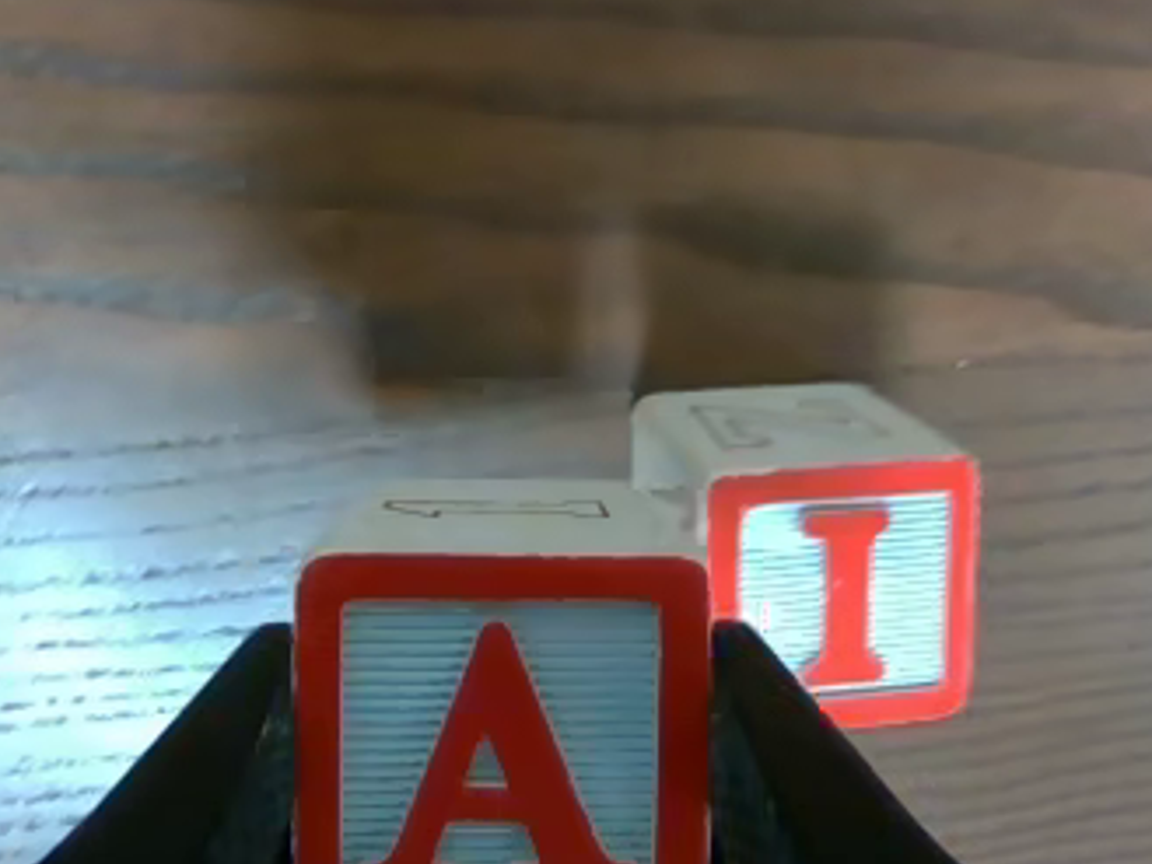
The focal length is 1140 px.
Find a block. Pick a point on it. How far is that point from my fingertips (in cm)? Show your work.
Where the fingertips would meet: pixel (480, 683), depth: about 9.5 cm
Block: pixel (502, 596), depth: about 8.0 cm
Ahead = object depth - fingertip depth = 8.0 - 9.5 = -1.5 cm
Right of the fingertips: about 0.2 cm
Down from the fingertips: about -1.2 cm
Total distance = sqrt(ahead^2 + right^2 + down^2) = sqrt((-1.5)^2 + 0.2^2 + (-1.2)^2) = 1.9 cm
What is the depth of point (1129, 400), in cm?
15.2
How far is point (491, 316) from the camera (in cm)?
13.9
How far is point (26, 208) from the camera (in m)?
0.131
